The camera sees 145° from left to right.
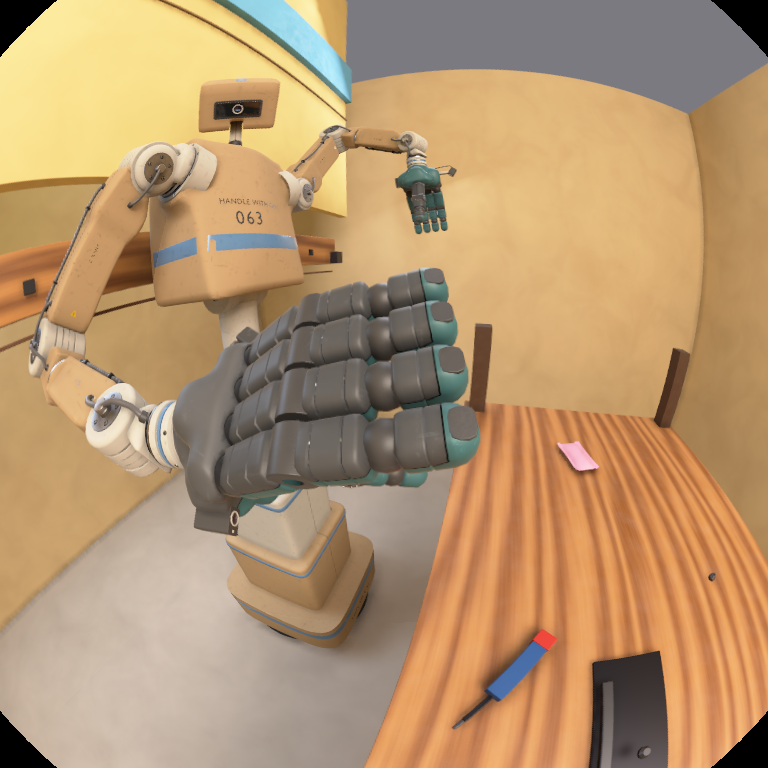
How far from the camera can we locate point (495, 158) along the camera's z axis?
5.214 feet

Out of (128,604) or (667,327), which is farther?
(667,327)

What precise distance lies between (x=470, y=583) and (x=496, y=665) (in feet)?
0.514

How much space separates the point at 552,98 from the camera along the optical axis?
123.6cm

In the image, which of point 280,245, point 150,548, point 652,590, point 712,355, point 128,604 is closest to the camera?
point 652,590

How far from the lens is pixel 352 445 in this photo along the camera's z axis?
0.364ft

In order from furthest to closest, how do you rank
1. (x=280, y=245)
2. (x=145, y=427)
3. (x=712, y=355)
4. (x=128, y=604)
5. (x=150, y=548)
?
(x=712, y=355), (x=150, y=548), (x=128, y=604), (x=280, y=245), (x=145, y=427)

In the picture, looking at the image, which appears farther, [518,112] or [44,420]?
[518,112]

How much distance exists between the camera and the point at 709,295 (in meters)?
1.254

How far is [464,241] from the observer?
6.212 ft

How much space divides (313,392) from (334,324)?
0.040 metres

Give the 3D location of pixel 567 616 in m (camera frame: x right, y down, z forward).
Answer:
(0.290, 0.367, 0.318)

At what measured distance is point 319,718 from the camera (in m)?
0.556

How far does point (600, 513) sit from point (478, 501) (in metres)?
0.290

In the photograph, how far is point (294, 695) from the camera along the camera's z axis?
0.633m

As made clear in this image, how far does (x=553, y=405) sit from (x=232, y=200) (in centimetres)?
236.1

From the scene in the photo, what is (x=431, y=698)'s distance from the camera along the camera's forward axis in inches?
9.35

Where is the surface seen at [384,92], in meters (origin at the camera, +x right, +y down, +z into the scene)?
(0.004, -2.231, 1.567)

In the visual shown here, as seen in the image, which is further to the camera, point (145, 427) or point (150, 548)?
point (150, 548)

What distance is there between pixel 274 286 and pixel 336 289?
20.77 inches

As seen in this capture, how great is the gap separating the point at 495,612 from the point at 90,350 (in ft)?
6.684

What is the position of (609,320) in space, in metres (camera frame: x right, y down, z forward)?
(1.630, -0.459, 1.745)

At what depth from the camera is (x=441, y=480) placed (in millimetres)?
1817
